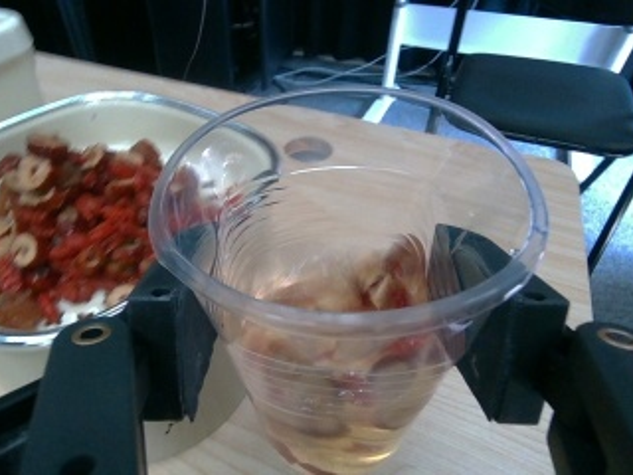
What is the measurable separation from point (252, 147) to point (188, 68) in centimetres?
155.2

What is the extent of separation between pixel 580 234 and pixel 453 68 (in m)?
0.697

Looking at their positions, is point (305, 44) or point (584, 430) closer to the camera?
point (584, 430)

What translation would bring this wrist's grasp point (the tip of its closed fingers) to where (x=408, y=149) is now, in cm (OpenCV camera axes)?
(2.7, -3.2, 1.4)

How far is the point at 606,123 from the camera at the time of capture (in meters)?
0.866

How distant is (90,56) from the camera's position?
4.741 feet

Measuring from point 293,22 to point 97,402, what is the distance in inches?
88.93

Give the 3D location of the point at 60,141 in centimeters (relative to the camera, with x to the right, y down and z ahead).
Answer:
(-9.5, -3.6, 15.2)

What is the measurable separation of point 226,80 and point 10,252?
5.400 ft

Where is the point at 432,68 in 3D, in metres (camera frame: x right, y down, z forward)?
(0.514, -0.760, 1.970)

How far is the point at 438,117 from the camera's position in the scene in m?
0.115

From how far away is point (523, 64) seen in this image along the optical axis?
1068mm

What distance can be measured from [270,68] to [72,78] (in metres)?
1.274

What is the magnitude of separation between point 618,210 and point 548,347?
1.055m

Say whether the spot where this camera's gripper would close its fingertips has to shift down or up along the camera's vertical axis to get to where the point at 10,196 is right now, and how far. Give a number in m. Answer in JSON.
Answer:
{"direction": "up", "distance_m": 0.022}

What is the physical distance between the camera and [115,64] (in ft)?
5.039

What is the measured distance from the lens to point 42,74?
549mm

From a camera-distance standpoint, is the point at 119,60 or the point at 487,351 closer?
the point at 487,351

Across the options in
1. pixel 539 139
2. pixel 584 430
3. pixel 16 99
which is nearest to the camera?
pixel 584 430

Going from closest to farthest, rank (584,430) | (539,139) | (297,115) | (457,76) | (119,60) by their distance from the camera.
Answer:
(584,430) < (297,115) < (539,139) < (457,76) < (119,60)

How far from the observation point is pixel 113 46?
4.905 ft

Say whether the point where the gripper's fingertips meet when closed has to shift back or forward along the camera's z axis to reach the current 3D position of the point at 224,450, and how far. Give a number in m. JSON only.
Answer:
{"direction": "forward", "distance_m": 0.105}

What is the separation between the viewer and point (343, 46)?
6.908 ft

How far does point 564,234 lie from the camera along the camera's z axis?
35.7 centimetres

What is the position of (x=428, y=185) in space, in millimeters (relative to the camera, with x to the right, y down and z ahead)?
(32, -15, 128)

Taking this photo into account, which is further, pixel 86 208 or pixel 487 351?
pixel 86 208

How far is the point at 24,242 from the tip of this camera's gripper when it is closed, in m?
0.112
